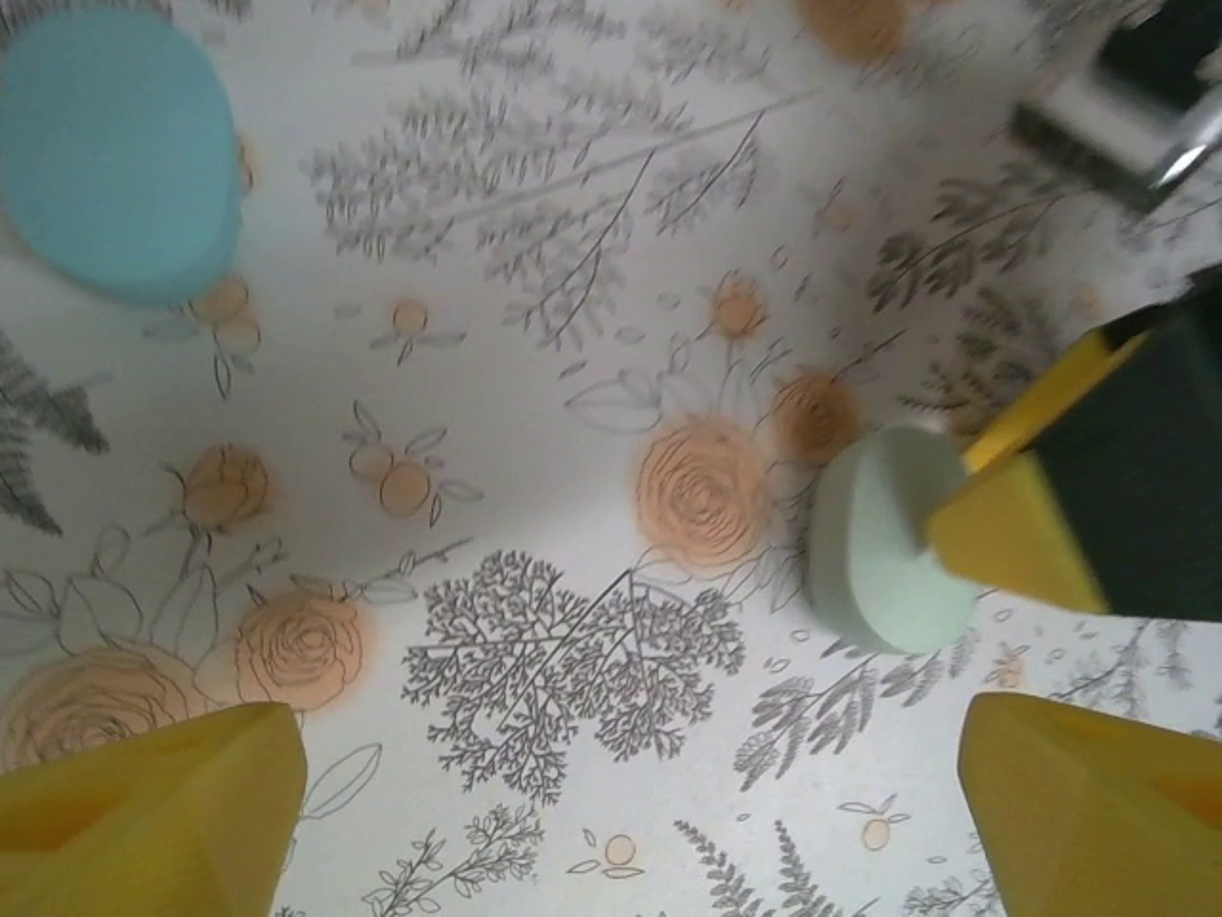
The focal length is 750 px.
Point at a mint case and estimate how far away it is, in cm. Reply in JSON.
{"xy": [888, 545], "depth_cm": 18.4}
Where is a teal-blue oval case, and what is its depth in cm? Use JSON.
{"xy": [115, 153], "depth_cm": 14.7}
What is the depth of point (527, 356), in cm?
19.2
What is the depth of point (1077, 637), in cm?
23.3
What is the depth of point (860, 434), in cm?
21.9
